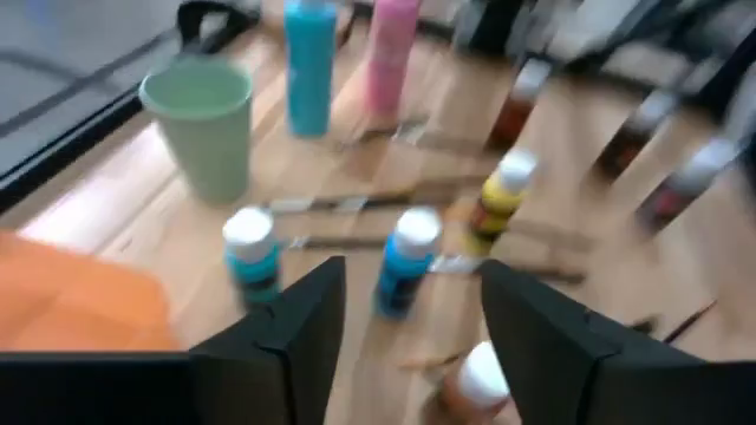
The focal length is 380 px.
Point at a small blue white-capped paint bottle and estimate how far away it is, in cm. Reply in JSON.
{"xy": [410, 252], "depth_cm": 25.0}
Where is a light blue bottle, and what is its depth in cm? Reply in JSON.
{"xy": [311, 96], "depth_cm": 39.8}
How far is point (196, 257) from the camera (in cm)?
31.5
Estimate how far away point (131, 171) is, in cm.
36.4
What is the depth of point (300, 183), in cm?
38.6
